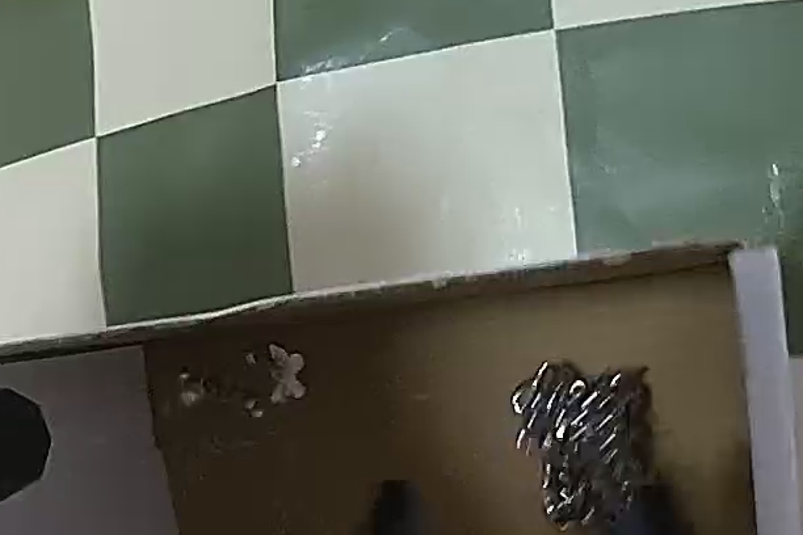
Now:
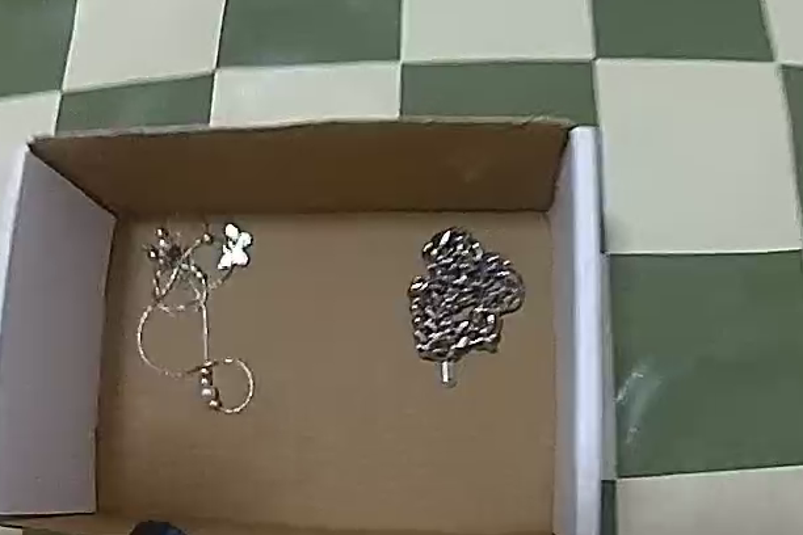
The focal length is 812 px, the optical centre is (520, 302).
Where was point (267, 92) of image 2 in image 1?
[354, 107]
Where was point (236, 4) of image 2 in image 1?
out of view
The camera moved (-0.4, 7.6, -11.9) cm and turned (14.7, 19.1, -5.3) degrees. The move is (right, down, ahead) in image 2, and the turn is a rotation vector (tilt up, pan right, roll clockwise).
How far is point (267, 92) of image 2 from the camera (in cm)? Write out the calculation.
In image 1: (354, 107)
Lens distortion: too large to triangulate
Depth ≈ 30.1 cm
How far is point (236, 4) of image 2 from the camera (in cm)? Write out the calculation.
In image 1: out of view, so can't triangulate
Depth ≈ 30.9 cm
